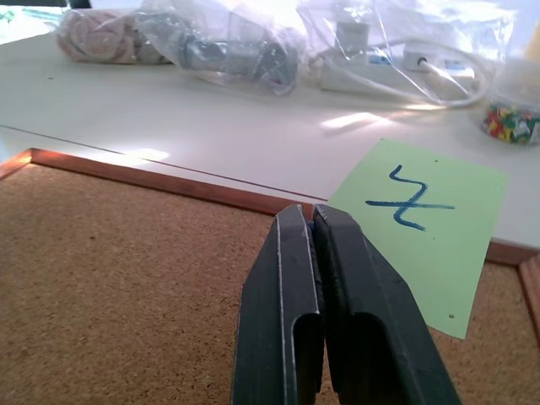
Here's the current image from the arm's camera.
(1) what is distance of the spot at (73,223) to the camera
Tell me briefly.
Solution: Approximately 0.218m.
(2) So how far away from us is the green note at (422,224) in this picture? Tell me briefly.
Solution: 0.217m from the camera.
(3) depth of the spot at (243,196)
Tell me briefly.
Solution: It's 0.239m away.
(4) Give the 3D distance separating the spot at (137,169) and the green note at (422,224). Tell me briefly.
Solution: Roughly 0.216m.
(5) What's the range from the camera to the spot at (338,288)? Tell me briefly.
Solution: It's about 0.063m away.
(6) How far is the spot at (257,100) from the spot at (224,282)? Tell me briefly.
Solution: Approximately 0.283m.
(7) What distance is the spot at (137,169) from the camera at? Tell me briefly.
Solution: Maybe 0.267m.
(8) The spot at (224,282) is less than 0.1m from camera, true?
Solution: No.
